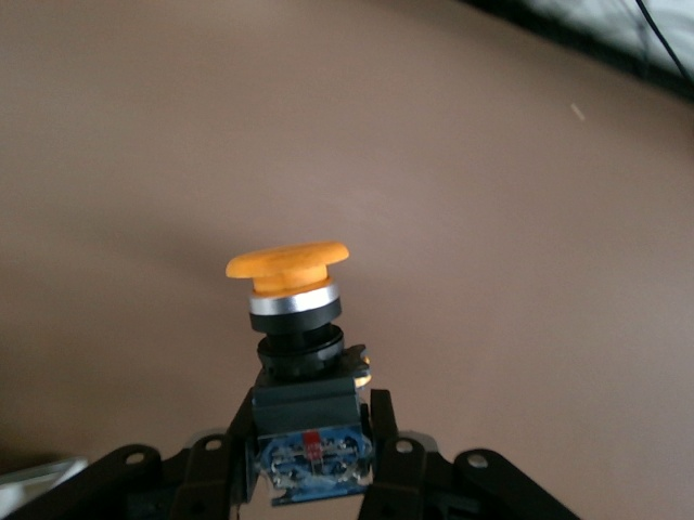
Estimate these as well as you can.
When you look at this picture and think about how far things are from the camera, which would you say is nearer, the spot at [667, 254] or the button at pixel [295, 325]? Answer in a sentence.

Of the spot at [667, 254] and the button at pixel [295, 325], the shallower in depth is the button at pixel [295, 325].

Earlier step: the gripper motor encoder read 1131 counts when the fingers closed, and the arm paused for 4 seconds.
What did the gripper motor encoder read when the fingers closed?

1131 counts

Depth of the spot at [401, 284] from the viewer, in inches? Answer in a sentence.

The distance from the camera to the spot at [401, 284] is 19.9 inches.

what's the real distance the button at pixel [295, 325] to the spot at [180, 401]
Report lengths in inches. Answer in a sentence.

From the button at pixel [295, 325] to the spot at [180, 401] it is 17.0 inches.

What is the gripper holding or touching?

The gripper is holding a push-button switch with an orange cap between its black fingers.

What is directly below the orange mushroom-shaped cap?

a silver ring

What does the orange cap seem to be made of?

The orange cap seems to be made of plastic.

